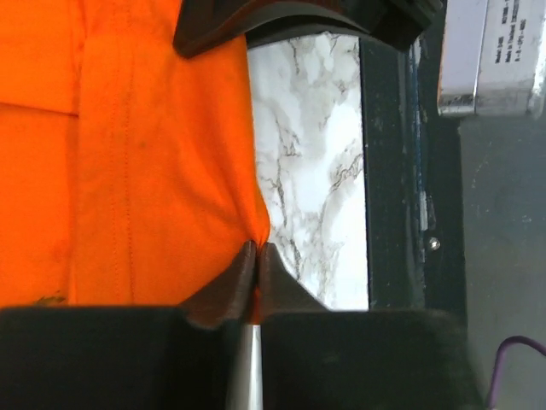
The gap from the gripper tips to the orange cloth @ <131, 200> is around 67 mm.
